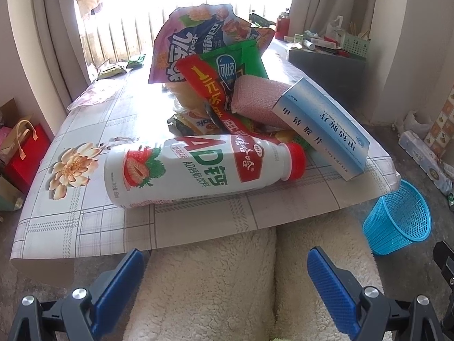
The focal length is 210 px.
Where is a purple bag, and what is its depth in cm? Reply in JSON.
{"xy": [198, 33], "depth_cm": 21.9}
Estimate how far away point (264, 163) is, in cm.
19.3
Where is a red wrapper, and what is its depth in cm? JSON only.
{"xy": [215, 95], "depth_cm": 23.8}
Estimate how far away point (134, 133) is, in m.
0.308
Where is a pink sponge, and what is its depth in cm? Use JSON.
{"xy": [259, 100], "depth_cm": 24.3}
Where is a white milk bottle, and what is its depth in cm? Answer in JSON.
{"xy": [198, 170], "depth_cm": 18.1}
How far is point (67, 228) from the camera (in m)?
0.199
